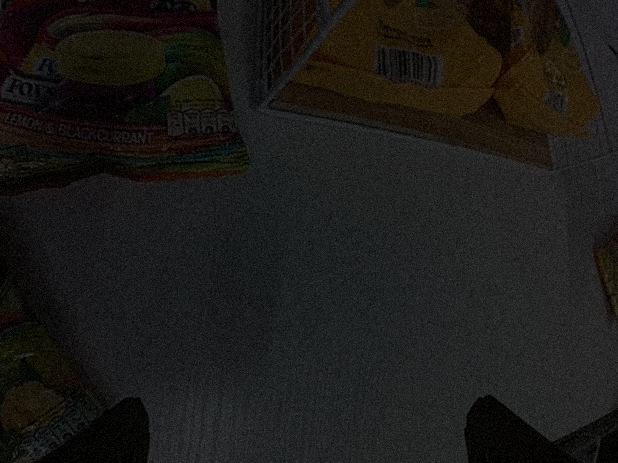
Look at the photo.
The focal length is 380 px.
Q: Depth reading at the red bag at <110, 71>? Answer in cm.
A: 14.2
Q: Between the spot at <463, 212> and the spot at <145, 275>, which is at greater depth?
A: spot at <463, 212>
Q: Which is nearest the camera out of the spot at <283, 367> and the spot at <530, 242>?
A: spot at <283, 367>
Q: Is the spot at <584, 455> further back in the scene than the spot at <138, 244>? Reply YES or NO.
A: YES
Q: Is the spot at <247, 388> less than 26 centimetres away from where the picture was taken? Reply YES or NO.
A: YES
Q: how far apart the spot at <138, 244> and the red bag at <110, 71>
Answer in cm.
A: 8.3
